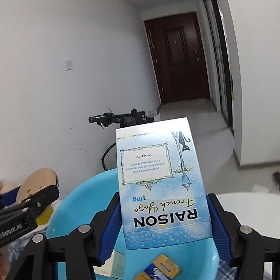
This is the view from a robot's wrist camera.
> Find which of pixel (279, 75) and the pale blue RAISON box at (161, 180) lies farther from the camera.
Pixel (279, 75).
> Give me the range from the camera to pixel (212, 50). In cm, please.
Around 233.7 cm.
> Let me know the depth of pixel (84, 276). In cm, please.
Around 4.4 cm.
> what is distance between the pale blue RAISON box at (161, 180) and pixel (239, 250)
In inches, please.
Around 2.5 in.
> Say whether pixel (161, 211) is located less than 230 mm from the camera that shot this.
Yes.
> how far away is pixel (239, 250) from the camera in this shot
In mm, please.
Around 54 mm.
